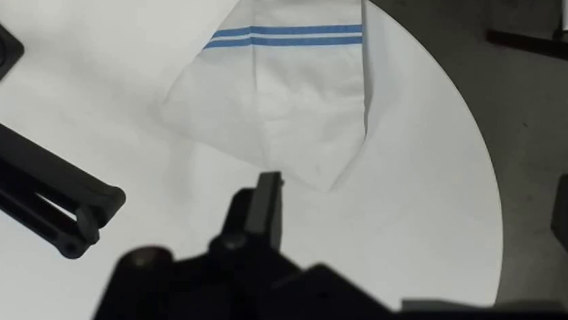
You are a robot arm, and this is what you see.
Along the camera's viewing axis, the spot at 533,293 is 152.5 cm out.
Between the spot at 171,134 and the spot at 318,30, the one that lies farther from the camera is the spot at 171,134.
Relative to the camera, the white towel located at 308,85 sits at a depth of 61.0 cm.
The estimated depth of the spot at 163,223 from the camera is 76.9 cm.
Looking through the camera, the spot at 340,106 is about 60.5 cm away.
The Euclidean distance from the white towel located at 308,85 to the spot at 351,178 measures 15.6 cm.
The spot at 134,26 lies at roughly 68.1 cm from the camera.
